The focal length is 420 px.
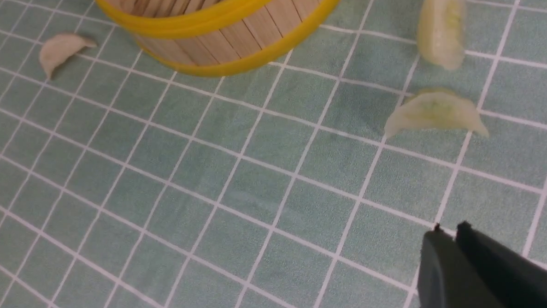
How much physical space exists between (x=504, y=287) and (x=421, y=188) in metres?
0.182

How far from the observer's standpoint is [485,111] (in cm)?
26.3

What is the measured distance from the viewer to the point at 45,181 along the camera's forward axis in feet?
1.244

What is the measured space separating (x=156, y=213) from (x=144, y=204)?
1.5 cm

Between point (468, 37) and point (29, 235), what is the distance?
0.380 m

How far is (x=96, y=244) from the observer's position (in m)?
0.334

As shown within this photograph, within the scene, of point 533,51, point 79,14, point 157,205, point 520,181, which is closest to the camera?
point 520,181

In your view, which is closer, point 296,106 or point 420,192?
point 420,192

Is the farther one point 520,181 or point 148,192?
point 148,192

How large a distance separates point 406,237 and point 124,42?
0.313 meters

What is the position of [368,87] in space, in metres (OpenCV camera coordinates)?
(0.068, -0.047, 0.297)

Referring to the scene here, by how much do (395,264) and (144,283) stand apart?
7.04 inches

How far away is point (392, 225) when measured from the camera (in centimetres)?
25.8

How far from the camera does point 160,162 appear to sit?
34.0cm

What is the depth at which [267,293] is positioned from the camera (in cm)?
27.1

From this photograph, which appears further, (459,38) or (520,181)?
(459,38)

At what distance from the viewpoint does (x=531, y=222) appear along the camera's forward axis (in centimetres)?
23.1

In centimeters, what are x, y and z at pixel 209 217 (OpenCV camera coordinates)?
(-4.7, 4.6, 30.6)

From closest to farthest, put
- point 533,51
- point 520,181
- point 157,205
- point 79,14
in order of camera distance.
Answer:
point 520,181, point 533,51, point 157,205, point 79,14

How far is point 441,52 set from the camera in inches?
10.64

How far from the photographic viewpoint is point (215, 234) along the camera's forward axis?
0.300 meters

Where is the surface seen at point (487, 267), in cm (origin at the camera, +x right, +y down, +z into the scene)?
(4.6, 2.5, 9.0)

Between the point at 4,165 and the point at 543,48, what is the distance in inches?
18.00
